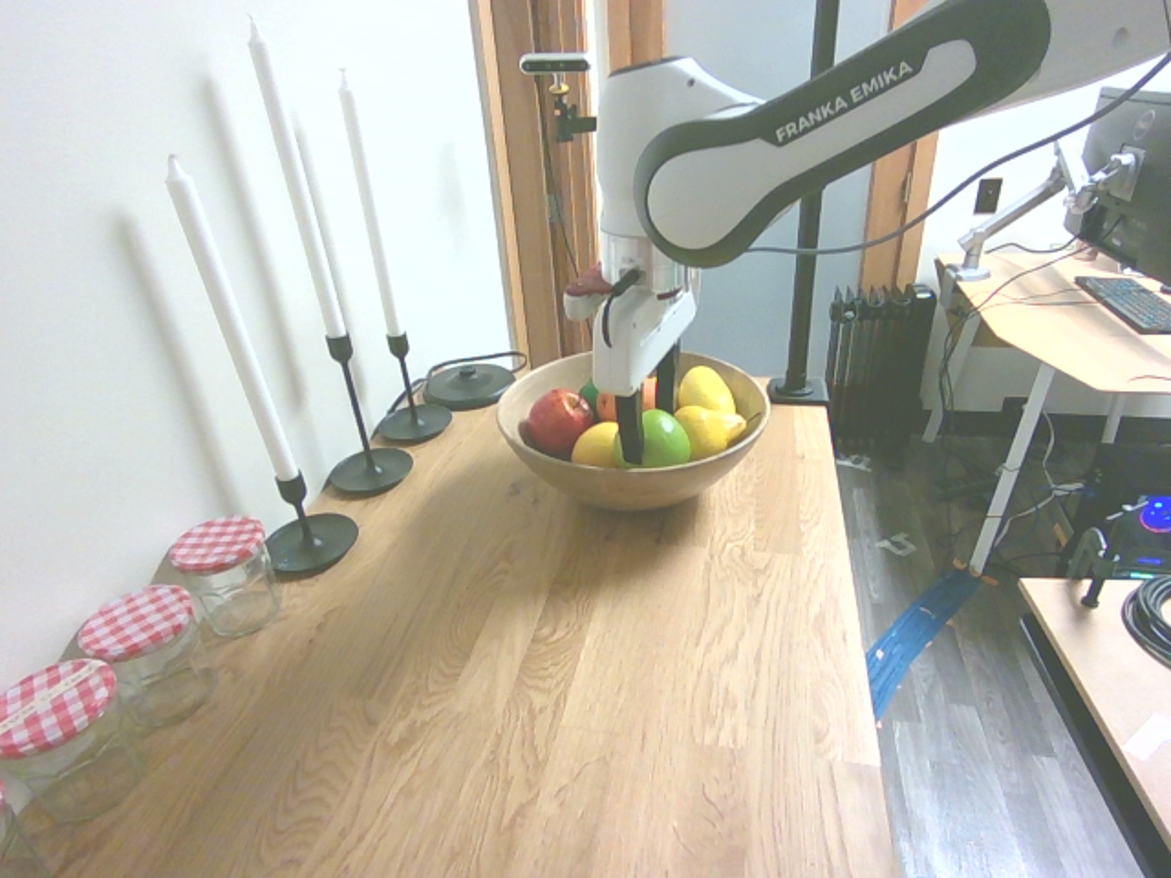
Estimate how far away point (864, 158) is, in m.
0.437
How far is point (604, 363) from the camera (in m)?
0.615
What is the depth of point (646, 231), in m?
0.512
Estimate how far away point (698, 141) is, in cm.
46.8
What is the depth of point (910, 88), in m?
0.412
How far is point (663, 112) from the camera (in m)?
0.557
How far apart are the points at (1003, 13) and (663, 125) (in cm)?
24.1
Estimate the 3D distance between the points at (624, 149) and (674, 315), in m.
0.177
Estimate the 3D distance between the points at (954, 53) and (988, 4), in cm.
2.6
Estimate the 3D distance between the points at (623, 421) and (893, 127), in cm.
35.0
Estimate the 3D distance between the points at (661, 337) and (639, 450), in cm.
11.4
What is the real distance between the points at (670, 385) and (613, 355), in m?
0.168
